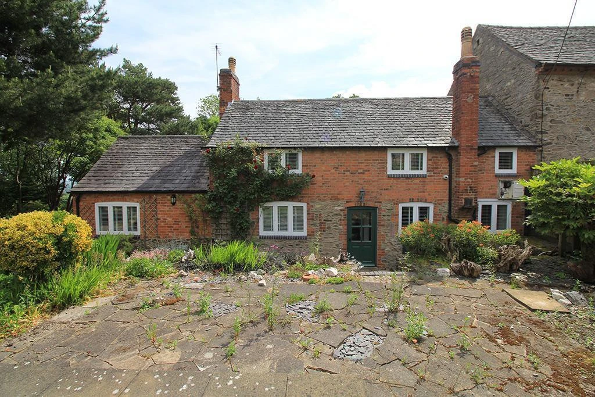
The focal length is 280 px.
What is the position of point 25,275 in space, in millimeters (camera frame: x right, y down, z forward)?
(-5296, 1492, 5492)

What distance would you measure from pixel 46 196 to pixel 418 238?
2347 cm

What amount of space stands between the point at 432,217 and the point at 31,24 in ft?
51.9

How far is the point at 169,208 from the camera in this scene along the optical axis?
1157 cm

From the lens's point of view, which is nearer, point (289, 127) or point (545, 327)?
point (545, 327)

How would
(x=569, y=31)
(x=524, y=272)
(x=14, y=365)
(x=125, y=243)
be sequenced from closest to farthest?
(x=14, y=365) → (x=524, y=272) → (x=125, y=243) → (x=569, y=31)

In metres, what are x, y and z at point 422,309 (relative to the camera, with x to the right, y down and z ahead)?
(2.27, 2.01, 5.12)

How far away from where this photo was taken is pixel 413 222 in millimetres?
10836

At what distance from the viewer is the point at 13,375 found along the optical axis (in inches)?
139

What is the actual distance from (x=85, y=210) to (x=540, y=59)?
19.2 m

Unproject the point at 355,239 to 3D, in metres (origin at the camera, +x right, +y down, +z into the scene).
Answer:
(2.28, 1.61, 11.16)

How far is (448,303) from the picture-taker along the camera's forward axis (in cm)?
540

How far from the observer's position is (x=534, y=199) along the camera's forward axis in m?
7.04

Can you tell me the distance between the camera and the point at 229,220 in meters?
11.3

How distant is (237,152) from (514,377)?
31.9 feet

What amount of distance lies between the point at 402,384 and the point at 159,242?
35.6ft

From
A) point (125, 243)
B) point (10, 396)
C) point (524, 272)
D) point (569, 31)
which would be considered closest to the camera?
point (10, 396)

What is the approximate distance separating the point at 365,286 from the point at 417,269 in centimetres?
221

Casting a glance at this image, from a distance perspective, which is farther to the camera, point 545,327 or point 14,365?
point 545,327

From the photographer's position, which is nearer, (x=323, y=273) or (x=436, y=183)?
(x=323, y=273)

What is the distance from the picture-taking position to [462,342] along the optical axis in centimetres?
401

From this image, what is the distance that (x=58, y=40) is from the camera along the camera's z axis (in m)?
10.4

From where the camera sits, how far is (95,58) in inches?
459
